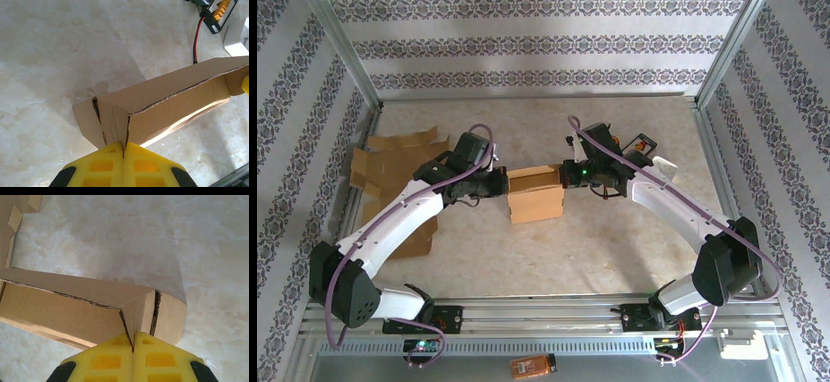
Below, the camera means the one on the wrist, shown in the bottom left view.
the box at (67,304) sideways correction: left 0.051 m
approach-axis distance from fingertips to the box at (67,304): 0.049 m
